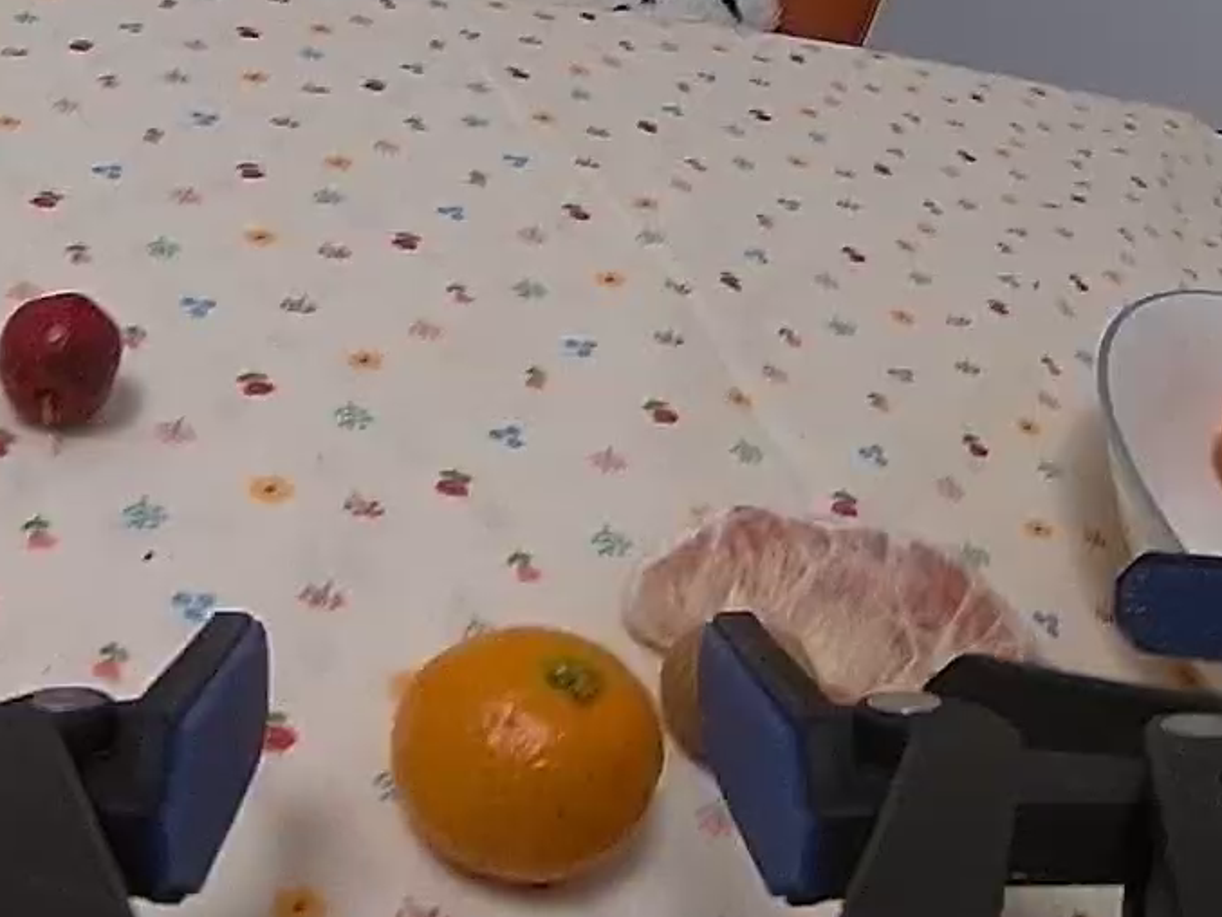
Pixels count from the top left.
If the photo is rotated 90 degrees clockwise, which ends up farther right: the orange located at x=527, y=751 or the small red fruit located at x=56, y=360?
1. the orange
2. the small red fruit
=> 2
Is a small rightward camera yaw a good way to centre the small red fruit located at x=56, y=360?
1. no
2. yes
=> 1
Sweeping the small red fruit located at x=56, y=360 closer to the orange located at x=527, y=751: fingers go on which side of the small red fruit located at x=56, y=360, right or left, in the camera view?
1. right
2. left
=> 2
